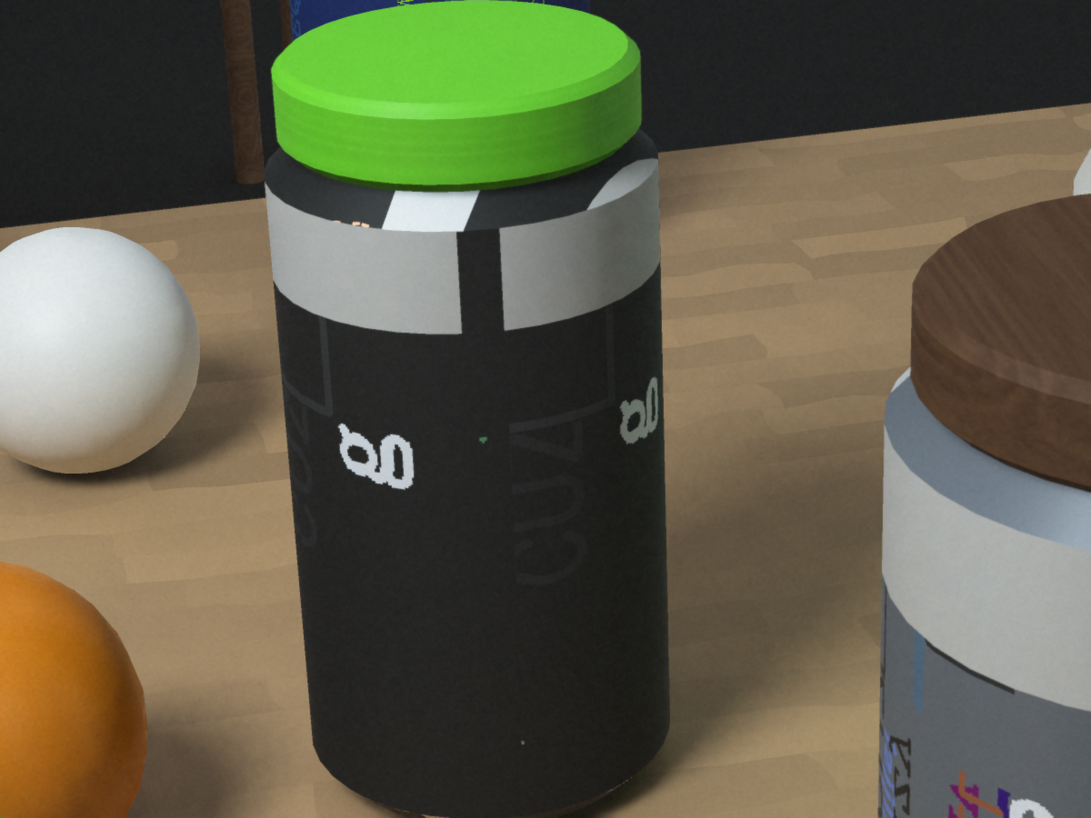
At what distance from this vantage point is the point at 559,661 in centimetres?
46.9

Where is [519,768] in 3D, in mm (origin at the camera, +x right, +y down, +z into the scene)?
(-5, 63, 476)

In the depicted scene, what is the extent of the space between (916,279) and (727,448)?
0.867ft

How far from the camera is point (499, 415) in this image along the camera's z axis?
44.7cm

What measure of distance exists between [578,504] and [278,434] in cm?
19.8

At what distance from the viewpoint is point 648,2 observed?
319.7 cm

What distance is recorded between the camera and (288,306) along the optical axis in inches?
18.02

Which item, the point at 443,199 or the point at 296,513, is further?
the point at 296,513

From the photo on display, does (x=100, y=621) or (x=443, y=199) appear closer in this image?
(x=443, y=199)

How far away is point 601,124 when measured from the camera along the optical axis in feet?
1.444

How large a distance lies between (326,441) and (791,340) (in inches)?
9.71

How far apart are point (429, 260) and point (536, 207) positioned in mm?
19

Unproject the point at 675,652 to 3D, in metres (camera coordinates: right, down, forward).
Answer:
(0.026, 0.049, 0.543)

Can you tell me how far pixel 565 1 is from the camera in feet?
2.260

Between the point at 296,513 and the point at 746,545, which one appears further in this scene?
the point at 746,545

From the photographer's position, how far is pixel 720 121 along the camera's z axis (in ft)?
9.149

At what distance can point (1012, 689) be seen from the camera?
347 mm

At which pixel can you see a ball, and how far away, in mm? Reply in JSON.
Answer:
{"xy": [91, 350], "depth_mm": 595}
